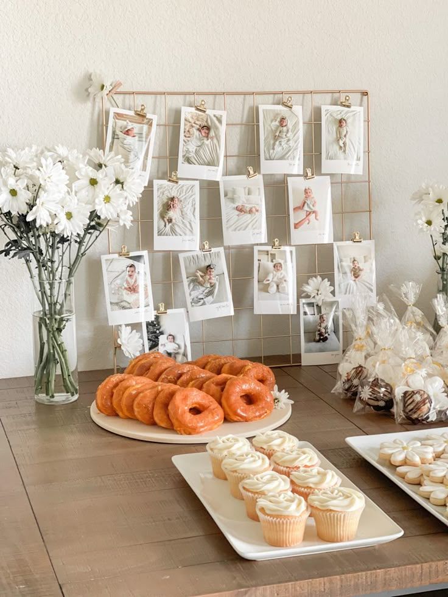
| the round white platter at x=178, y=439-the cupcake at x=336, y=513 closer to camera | the cupcake |
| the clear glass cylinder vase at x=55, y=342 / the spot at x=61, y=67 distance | 0.56 meters |
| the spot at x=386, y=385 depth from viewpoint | 2.17 meters |
